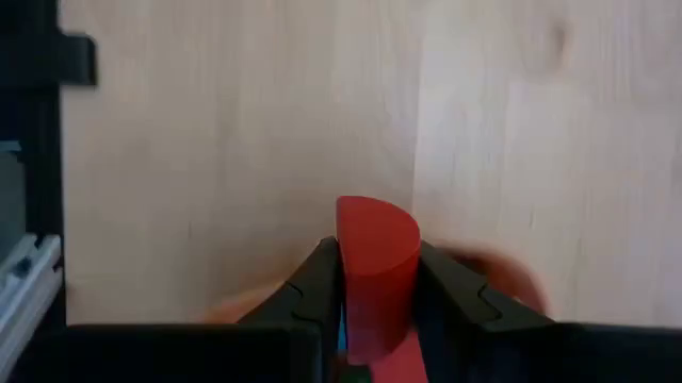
What distance separates point (174, 150) from the camera (centimetres)? Answer in JSON. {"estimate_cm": 18}
Camera-to-red block at (375, 261) range (centimetres)? Answer in JSON. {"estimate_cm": 8}
Looking at this photo, what's the depth of point (134, 219) (centimetres)? Answer in JSON. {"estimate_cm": 18}
How far is point (472, 109) from where the picture was taken (centimetres)? Answer in JSON. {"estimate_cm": 18}
Where along the depth axis is point (551, 160), counting from the camera (centimetres)? Answer in JSON. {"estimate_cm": 18}
I want to know how far the red block at (375, 261) is from point (190, 76). In centimetres, please. Answer in JSON. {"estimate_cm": 15}
